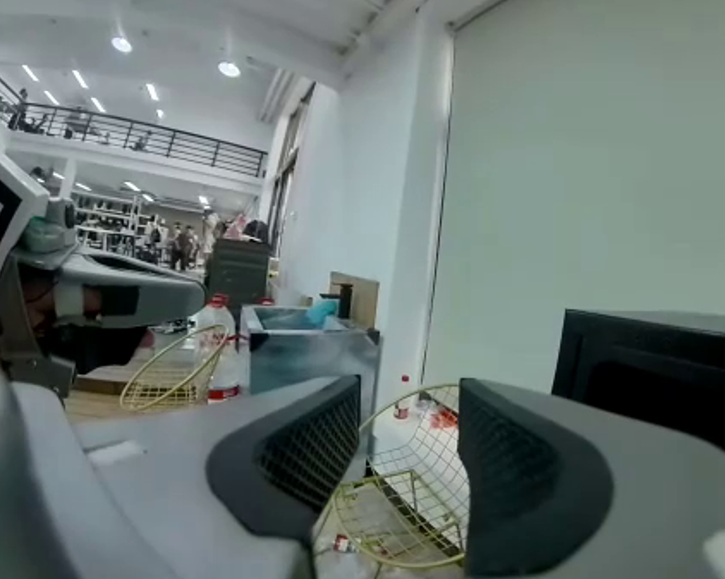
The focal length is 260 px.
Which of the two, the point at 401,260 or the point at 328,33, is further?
the point at 328,33

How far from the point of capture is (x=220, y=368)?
1.249 m

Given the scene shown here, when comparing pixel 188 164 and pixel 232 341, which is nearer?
pixel 232 341

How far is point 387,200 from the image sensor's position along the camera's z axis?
1141mm

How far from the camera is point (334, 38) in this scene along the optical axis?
154.3 cm

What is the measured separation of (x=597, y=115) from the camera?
1.653 ft

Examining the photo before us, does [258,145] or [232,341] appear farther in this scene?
[258,145]

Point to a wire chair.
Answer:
(399, 509)

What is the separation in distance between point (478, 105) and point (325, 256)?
4.093 ft

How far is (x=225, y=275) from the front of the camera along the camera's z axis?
1.893 m

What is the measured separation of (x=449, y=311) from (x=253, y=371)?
2.594ft

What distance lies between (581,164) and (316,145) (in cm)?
211.3

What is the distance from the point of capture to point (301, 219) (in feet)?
7.371

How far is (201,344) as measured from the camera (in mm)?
1310

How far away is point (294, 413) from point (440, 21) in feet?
6.166

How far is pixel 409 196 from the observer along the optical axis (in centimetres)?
105.3

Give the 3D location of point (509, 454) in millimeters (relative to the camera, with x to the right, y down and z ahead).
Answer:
(45, 56, 71)

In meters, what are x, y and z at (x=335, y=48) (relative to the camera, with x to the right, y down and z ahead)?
(-0.313, -1.969, 1.652)
